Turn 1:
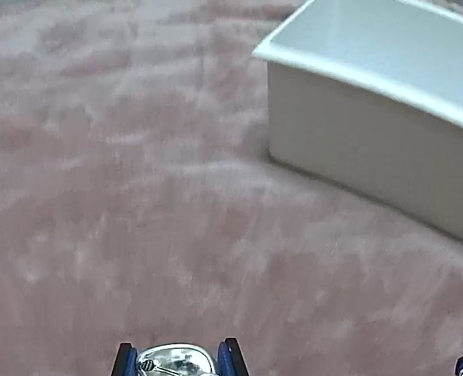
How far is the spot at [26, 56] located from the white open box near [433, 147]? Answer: 41.9 cm
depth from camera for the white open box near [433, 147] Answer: 22.3 cm
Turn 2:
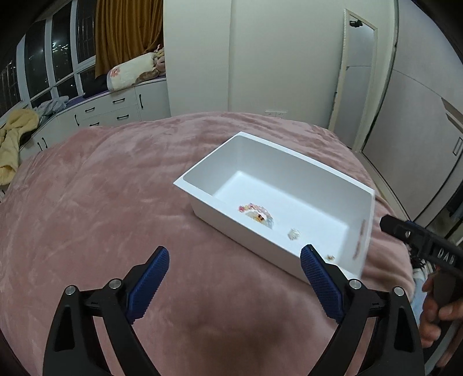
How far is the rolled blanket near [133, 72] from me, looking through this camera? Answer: 96.5 cm
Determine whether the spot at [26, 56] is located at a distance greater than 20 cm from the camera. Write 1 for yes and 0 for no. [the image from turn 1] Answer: 1
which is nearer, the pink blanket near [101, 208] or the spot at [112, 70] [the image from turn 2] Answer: The pink blanket near [101, 208]
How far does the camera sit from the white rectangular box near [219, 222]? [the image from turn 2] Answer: 28.0 cm
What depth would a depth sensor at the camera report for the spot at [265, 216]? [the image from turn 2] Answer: 33.5 cm
